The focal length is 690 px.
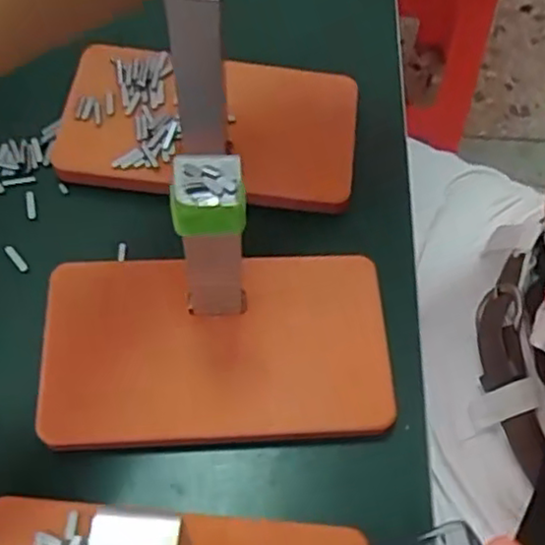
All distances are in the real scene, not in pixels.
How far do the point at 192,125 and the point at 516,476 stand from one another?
288 millimetres

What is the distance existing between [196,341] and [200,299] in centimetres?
2.3

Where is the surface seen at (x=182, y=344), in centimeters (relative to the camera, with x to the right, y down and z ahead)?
(-4.6, 3.7, 35.8)

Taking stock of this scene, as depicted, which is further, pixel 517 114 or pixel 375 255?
pixel 517 114

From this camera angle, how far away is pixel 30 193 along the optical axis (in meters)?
0.41

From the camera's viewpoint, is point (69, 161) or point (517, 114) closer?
point (69, 161)

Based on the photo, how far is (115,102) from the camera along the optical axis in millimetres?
438

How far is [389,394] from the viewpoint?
344 mm

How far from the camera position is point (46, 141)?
43.1 cm

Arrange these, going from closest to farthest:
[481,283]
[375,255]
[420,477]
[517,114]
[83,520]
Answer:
[83,520] → [420,477] → [375,255] → [481,283] → [517,114]

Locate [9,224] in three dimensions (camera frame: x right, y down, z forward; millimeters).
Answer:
(-149, -27, 403)

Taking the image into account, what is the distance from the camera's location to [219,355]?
356 millimetres

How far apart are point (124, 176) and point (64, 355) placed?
0.12m

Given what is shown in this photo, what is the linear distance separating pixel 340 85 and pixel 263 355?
18.5cm

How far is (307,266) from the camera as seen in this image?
0.38 meters

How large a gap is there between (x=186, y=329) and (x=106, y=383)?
4.9 cm

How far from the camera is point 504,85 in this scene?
1411 mm

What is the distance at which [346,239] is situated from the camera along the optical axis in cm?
39.3

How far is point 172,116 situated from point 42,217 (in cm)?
9.7

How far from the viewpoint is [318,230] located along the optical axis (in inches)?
15.55

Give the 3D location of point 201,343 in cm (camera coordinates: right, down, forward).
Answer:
(-3.7, 3.7, 35.9)

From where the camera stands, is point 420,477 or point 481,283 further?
point 481,283

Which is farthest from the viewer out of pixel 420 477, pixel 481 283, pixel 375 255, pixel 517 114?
pixel 517 114
